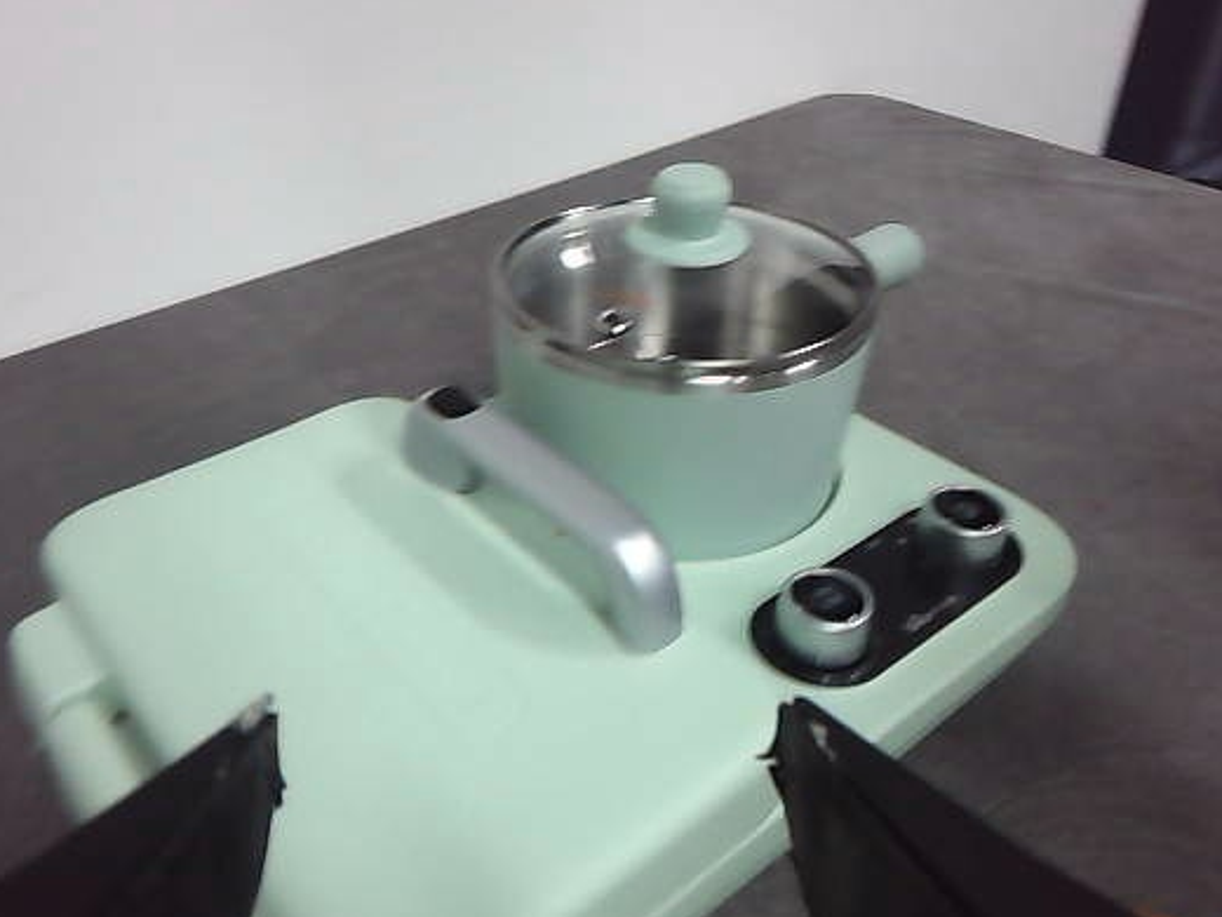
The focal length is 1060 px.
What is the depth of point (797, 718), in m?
0.113
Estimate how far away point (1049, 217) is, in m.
0.834
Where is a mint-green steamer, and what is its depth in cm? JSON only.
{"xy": [682, 415], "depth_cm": 38.9}
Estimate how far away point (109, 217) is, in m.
0.695
